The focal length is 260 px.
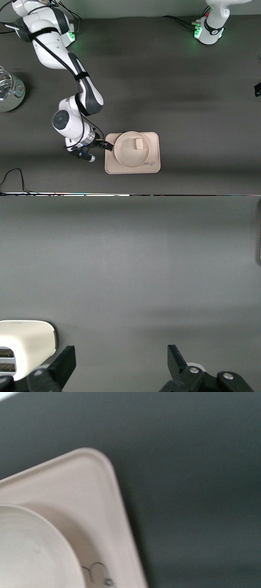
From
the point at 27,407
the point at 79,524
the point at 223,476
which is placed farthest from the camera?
the point at 27,407

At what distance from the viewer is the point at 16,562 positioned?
0.295m

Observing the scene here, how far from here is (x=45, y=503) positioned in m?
0.293

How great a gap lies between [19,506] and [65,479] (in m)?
0.062

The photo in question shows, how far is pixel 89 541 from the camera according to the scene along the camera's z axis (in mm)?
278

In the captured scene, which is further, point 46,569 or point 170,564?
point 46,569

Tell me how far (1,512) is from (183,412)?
232 millimetres

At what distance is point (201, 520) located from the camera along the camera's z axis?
0.854 ft

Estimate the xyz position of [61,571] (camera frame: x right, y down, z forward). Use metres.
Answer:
(-0.079, 0.094, 0.282)

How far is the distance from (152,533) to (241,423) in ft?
0.442

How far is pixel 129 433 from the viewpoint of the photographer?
0.929ft

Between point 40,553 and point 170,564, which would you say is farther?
point 40,553

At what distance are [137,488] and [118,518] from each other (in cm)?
3.7

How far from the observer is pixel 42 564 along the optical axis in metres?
0.288

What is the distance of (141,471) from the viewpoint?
10.89 inches

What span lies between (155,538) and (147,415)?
0.129 m

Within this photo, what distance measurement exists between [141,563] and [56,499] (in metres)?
0.120

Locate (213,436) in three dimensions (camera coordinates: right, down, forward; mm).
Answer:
(79, -51, 266)

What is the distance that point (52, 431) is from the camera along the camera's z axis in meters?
0.301

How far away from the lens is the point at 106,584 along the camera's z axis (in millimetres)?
271

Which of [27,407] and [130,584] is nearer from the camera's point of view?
[130,584]

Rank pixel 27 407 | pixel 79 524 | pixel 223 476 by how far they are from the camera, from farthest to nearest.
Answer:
pixel 27 407, pixel 79 524, pixel 223 476

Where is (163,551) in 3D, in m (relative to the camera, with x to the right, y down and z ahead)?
(0.033, 0.063, 0.265)
